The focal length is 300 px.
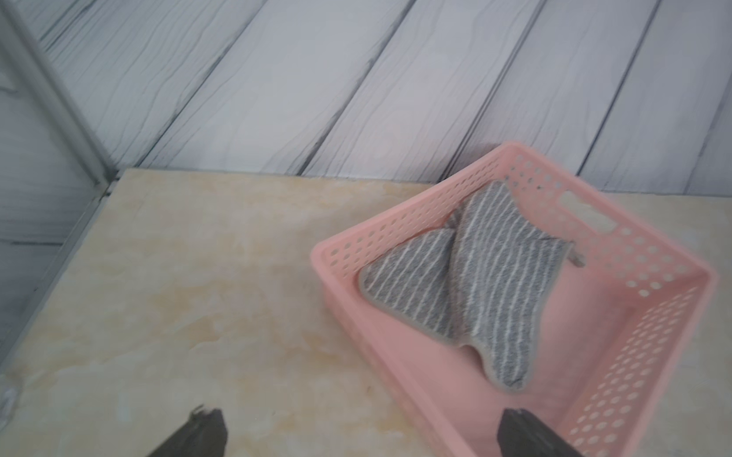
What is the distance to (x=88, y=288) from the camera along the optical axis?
0.915 feet

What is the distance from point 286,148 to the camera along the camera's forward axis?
1.358ft

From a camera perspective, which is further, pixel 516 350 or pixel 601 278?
pixel 601 278

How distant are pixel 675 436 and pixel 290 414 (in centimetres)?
35.1

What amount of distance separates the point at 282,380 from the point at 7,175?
14.13 inches

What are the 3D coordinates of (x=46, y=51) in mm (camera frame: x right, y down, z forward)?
(-345, -178, 302)

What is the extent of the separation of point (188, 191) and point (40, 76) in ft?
0.587

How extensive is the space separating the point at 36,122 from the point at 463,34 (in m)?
0.500

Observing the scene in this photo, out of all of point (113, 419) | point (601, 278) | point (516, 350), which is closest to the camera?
point (113, 419)

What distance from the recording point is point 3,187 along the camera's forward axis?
0.289 metres

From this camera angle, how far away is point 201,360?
0.837 feet

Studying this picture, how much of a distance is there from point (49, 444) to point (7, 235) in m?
0.225

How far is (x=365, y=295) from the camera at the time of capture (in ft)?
1.023

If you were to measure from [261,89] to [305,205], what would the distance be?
0.469ft

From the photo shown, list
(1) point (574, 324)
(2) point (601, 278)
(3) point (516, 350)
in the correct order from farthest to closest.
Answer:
(2) point (601, 278) > (1) point (574, 324) > (3) point (516, 350)

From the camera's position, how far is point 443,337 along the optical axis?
29.8 cm

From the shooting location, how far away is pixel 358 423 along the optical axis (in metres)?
0.245

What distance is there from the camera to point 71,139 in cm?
35.0

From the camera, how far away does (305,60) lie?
1.128ft

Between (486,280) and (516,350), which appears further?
(486,280)

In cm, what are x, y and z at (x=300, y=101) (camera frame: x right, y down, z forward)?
(-8.4, -14.9, 37.4)

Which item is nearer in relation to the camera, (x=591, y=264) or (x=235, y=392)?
(x=235, y=392)

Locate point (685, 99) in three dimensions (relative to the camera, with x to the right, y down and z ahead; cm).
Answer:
(44.3, -16.8, 44.7)
